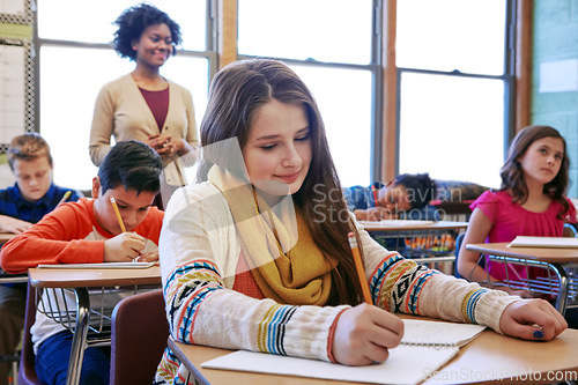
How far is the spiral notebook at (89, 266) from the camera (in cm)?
177.1
